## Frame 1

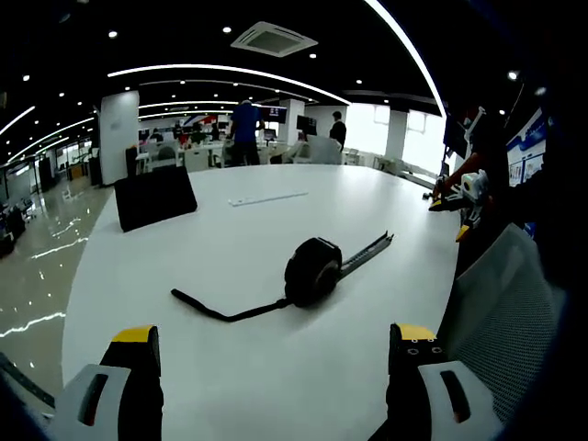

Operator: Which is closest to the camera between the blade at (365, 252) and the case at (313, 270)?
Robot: case
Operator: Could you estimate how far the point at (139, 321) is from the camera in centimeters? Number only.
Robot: 20
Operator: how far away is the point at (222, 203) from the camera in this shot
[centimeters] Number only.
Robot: 59
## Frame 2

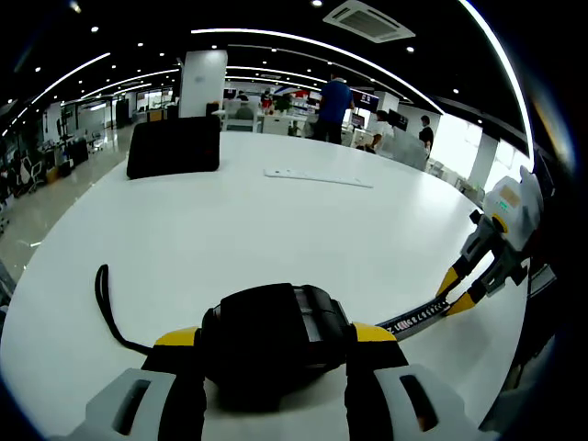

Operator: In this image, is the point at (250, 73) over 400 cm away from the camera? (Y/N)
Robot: Y
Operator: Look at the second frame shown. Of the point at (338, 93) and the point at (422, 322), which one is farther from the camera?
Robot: point at (338, 93)
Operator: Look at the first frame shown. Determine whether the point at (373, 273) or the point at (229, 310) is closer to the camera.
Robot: point at (229, 310)
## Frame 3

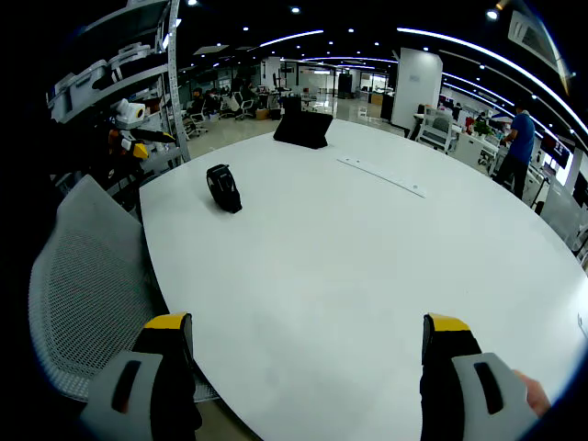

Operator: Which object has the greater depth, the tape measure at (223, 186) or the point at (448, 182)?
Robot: point at (448, 182)
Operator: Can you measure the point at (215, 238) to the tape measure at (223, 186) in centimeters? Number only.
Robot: 11
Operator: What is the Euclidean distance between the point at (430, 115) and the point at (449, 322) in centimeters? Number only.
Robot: 309
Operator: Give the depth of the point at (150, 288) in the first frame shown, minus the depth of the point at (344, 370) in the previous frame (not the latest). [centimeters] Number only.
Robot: 13
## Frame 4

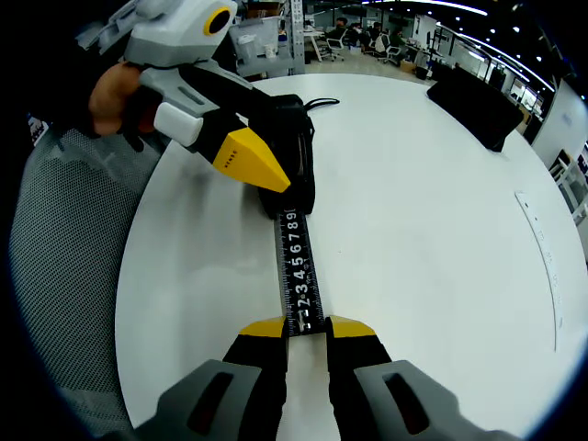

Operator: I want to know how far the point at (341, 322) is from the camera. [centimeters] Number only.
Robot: 10
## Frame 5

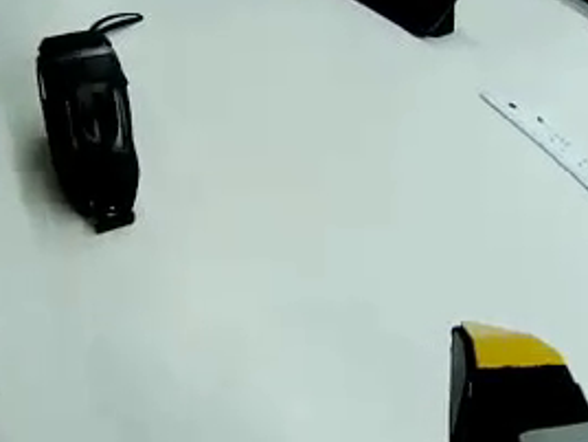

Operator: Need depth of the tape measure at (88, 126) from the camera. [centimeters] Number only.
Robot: 22
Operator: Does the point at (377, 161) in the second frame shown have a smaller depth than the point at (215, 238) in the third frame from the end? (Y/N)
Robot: N
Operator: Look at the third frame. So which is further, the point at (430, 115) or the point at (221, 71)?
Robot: point at (221, 71)
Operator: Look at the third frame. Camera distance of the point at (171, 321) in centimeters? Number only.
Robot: 8
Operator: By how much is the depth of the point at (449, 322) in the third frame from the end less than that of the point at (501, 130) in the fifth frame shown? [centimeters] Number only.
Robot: 33
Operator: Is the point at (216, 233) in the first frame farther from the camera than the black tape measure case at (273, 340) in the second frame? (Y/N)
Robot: Y
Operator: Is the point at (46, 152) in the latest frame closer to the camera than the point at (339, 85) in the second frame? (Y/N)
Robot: Y
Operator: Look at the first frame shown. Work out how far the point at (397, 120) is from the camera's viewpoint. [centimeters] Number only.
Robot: 429
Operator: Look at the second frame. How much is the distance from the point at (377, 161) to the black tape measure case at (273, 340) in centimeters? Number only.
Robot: 101
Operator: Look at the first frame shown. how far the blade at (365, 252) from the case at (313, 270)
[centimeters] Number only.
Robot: 21
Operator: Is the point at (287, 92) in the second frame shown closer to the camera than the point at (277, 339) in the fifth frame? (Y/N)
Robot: N
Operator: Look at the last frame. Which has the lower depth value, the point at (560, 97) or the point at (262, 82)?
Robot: point at (262, 82)
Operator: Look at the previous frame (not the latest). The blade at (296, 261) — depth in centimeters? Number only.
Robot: 13
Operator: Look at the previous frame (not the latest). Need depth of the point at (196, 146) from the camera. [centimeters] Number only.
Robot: 10
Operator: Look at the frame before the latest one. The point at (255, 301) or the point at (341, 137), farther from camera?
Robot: point at (341, 137)
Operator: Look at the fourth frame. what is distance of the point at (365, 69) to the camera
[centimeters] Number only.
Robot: 257
